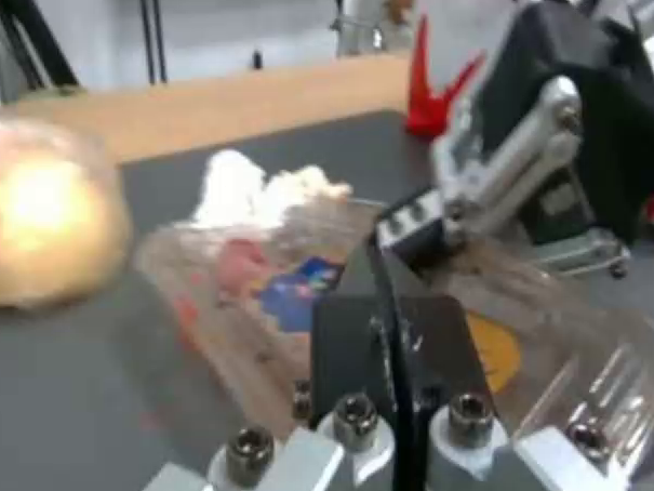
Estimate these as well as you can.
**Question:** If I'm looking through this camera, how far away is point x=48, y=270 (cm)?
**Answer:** 24.8 centimeters

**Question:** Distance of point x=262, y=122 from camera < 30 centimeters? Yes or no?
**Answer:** No

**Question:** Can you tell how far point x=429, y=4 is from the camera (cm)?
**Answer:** 43.2 centimeters

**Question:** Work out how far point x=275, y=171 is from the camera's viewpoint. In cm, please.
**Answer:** 42.1 centimeters

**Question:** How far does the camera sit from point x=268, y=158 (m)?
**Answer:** 0.446 meters

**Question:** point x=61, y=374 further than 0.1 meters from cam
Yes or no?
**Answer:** Yes

